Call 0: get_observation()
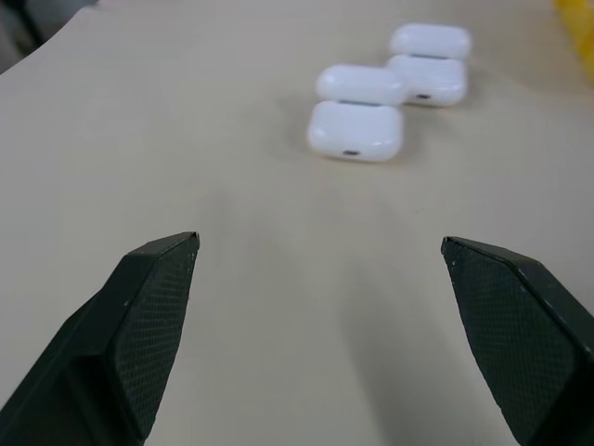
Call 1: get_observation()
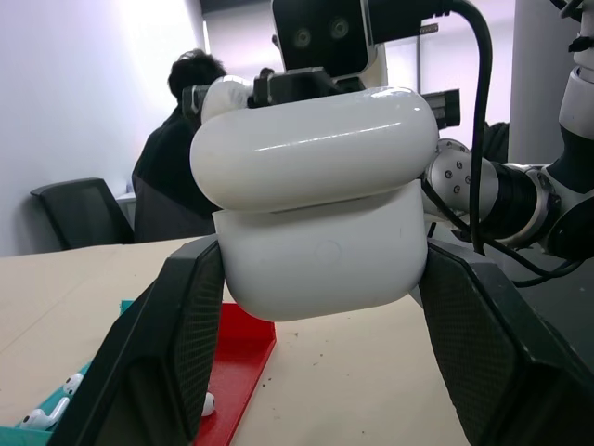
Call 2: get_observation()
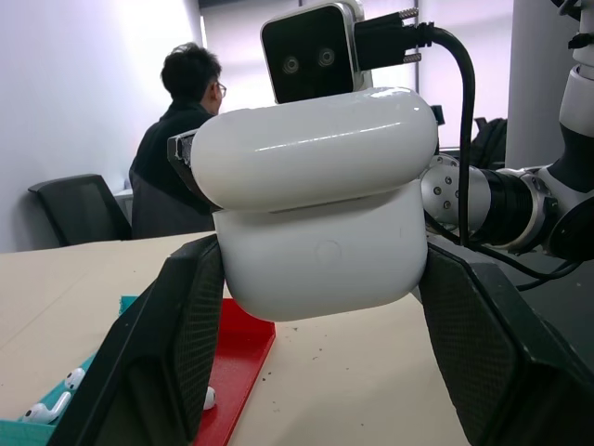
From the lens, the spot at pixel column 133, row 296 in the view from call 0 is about 6 cm away.
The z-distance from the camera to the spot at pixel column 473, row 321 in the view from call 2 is 7 cm.
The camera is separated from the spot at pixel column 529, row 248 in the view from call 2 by 27 cm.
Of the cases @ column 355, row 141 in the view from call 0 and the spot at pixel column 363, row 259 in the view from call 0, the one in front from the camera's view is the spot at pixel column 363, row 259 in the view from call 0.
